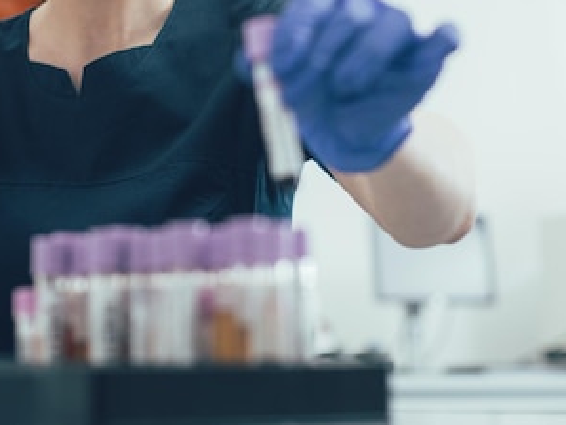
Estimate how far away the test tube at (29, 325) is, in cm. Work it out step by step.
Opposite edges: (24, 286), (30, 364)
Physical span ≈ 4.1 cm
Span in the image = sqrt((30 - 24)^2 + (364 - 286)^2) = 78 px
Focal length ≈ 1470 px
Depth = focal length * physical span / span in the image = 1470 * 4.1 / 78 = 77.3 cm
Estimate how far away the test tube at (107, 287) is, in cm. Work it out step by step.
Opposite edges: (108, 228), (105, 365)
Physical span ≈ 7.0 cm
Span in the image = sqrt((108 - 105)^2 + (365 - 228)^2) = 137 px
Depth = focal length * physical span / span in the image = 1470 * 7.0 / 137 = 75.1 cm
